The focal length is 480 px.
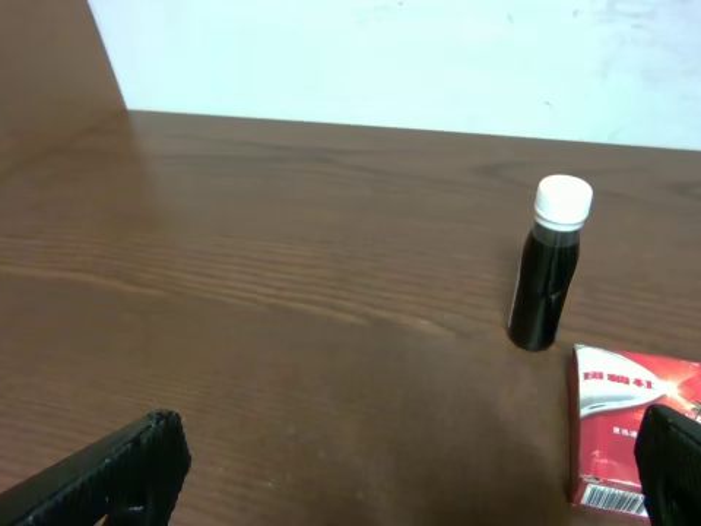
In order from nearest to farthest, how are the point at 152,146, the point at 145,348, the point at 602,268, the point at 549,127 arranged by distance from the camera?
the point at 145,348 → the point at 602,268 → the point at 549,127 → the point at 152,146

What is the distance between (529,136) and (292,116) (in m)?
0.309

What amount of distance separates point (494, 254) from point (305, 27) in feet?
1.208

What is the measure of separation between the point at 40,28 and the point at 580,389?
681 mm

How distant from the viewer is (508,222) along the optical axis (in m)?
0.423

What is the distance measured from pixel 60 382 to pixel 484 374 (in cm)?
26.9

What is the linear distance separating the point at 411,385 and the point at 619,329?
15.4 centimetres

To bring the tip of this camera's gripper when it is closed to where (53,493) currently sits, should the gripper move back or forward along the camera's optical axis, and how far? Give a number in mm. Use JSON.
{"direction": "back", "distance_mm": 28}

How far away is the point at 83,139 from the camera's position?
2.101ft

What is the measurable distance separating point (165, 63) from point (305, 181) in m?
0.307

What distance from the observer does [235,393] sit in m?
0.301

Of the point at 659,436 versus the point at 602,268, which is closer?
the point at 659,436

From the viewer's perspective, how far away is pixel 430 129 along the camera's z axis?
592 mm

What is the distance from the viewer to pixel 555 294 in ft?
0.901

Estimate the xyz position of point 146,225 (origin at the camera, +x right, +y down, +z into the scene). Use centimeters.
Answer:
(-18.8, -3.5, 46.3)

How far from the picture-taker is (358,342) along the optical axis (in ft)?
1.065

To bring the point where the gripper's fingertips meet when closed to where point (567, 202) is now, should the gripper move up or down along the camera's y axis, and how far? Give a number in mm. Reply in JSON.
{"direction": "up", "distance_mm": 66}

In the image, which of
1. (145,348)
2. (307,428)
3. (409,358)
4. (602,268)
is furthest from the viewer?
(602,268)

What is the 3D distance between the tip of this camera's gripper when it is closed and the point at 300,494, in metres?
0.177

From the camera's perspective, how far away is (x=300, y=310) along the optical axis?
35.5 centimetres

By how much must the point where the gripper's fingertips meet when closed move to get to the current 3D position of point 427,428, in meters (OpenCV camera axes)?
(0.035, 0.061, 0.173)

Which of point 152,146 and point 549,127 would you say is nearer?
point 549,127

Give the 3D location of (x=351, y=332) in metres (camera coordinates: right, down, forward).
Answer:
(0.001, 0.048, 0.333)

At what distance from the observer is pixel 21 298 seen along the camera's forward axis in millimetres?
391

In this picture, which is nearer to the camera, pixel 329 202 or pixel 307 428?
pixel 307 428

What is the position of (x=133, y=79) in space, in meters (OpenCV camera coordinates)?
(-0.299, -0.255, 0.690)

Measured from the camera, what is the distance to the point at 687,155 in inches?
19.69
